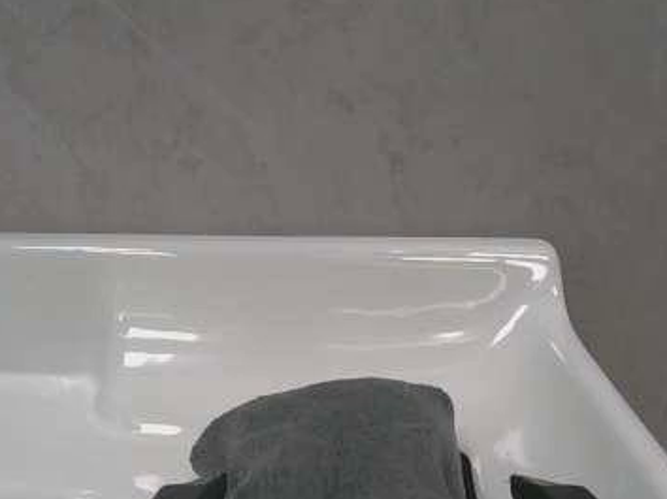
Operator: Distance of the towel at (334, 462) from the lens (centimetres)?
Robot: ~21.1 centimetres
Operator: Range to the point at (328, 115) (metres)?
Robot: ~0.369 metres
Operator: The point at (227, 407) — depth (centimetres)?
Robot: ~32.6 centimetres
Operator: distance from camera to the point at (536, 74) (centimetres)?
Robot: ~36.4 centimetres
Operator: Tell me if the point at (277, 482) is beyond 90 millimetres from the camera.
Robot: yep
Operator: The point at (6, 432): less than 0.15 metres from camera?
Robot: nope
